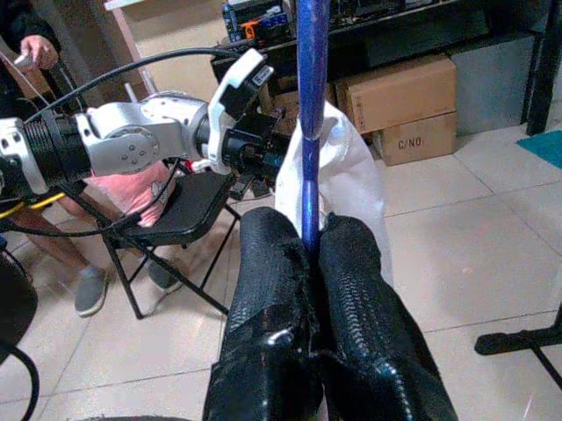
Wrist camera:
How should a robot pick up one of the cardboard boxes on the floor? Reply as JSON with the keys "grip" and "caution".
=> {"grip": "hold it firmly by two opposite sides", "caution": "avoid squeezing hard enough to crush the cardboard"}
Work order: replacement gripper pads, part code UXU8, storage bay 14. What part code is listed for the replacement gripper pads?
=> The part code listed for the replacement gripper pads is UXU8.
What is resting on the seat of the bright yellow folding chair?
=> The folding chair is black, not yellow.
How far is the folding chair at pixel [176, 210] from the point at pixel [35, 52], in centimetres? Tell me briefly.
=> The distance is about 55.0 centimeters.
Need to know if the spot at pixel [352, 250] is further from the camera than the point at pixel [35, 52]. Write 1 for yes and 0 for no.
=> 0
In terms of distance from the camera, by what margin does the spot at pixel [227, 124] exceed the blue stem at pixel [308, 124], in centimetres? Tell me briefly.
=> Something like 23.1 centimeters.
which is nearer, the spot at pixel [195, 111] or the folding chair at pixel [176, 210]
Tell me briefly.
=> The spot at pixel [195, 111] is closer.
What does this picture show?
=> A black two-fingered gripper holds a shiny blue rod in a tiled room, with a white robot arm, a white bag, a folding chair, cardboard boxes and part of a person in the background.
